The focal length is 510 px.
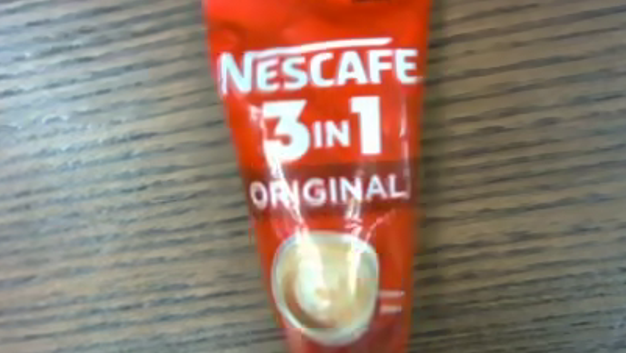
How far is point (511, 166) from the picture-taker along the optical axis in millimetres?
85

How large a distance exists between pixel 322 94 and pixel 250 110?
1.1cm

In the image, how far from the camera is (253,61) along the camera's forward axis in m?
0.076

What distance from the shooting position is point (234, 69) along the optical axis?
0.077 meters

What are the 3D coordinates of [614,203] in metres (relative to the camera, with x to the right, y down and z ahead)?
(0.052, 0.005, 0.084)

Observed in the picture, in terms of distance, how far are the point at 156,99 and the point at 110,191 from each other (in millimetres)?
19

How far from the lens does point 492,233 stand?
0.285 feet

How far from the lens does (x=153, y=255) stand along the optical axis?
0.094 meters

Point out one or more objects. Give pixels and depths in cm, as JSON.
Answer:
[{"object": "sachet", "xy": [320, 210], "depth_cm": 7.5}]

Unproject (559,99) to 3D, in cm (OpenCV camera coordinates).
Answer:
(4.1, -1.3, 8.3)

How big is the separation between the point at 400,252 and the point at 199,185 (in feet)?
0.125

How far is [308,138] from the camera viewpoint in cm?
7.5

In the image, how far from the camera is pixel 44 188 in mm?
94

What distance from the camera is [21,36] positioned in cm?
9.1

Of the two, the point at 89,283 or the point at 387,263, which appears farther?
the point at 89,283

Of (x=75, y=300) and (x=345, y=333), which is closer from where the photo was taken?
(x=345, y=333)
